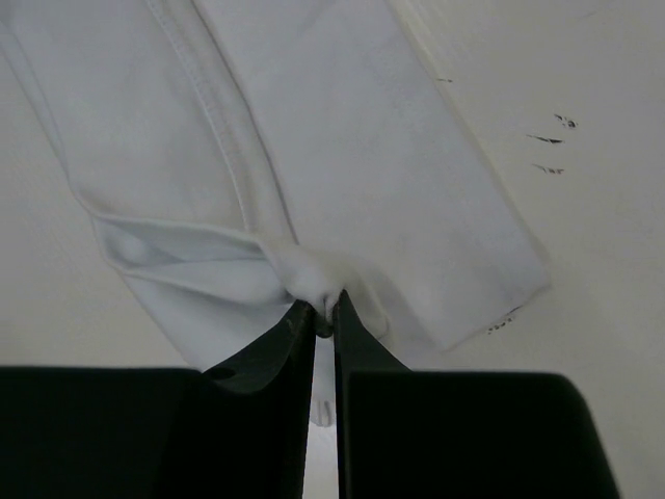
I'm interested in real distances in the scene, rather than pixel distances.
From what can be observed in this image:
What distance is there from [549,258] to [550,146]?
0.175 ft

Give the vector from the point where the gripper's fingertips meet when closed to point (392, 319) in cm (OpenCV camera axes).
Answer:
(3.2, 1.9, 6.2)

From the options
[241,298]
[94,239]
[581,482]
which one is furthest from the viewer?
[94,239]

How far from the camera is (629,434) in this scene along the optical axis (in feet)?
0.667

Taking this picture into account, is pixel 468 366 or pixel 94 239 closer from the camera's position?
pixel 468 366

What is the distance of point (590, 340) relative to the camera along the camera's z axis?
0.200 metres

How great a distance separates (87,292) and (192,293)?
8.7 cm

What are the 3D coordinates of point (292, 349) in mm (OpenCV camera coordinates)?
(-11, 23, 91)

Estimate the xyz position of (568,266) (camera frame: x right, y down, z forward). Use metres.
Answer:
(0.110, 0.010, 0.196)

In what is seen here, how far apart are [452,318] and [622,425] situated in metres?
0.101

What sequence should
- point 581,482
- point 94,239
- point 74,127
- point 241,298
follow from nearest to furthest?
point 581,482, point 241,298, point 74,127, point 94,239

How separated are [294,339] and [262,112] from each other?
14.2 cm

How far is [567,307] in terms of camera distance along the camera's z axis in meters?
0.199

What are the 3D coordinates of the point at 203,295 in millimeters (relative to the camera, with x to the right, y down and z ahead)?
(-68, 24, 199)

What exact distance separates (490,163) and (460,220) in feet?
0.100

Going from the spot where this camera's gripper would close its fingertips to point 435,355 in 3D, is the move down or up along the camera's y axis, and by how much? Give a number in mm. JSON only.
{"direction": "down", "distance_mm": 37}

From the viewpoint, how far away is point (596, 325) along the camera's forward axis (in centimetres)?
19.8

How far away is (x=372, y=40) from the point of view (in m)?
0.193

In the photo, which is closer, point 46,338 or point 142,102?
point 142,102

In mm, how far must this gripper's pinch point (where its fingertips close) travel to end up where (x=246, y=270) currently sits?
54

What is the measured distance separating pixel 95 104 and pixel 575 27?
234 mm

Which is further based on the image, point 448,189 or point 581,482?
point 448,189

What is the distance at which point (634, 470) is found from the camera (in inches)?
8.09

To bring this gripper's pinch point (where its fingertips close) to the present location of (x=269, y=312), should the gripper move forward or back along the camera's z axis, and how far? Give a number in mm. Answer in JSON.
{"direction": "forward", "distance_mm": 43}

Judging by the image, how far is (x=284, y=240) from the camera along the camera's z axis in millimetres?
200

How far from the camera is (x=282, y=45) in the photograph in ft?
0.650

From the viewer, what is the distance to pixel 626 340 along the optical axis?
0.197 meters
